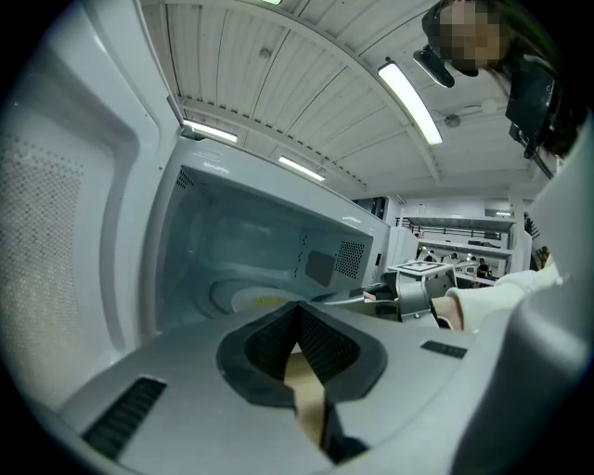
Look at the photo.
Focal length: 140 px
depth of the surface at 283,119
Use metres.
2.106 m

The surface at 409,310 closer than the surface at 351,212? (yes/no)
yes

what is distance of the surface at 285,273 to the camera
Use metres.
0.452 m

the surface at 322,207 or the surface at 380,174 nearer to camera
the surface at 322,207

